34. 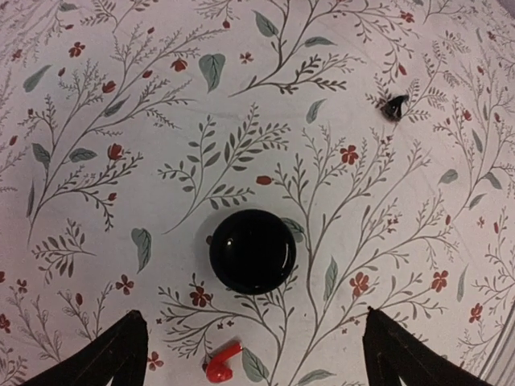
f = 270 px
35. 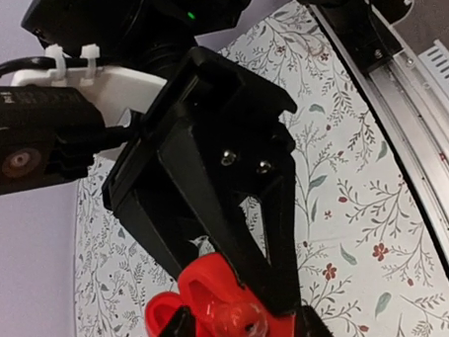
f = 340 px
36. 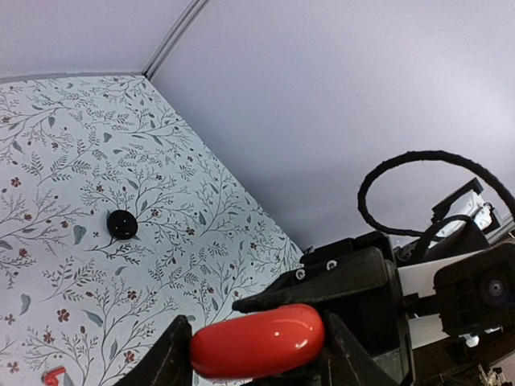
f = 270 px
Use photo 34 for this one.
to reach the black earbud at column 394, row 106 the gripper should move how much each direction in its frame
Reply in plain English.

Looks like 0.10m to the right, 0.07m up and 0.13m forward.

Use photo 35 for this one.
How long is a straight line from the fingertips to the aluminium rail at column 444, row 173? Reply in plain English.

I estimate 0.32m.

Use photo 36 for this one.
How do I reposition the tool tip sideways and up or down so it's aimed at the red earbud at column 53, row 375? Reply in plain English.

Move 0.22m to the left and 0.18m down to align with the red earbud at column 53, row 375.

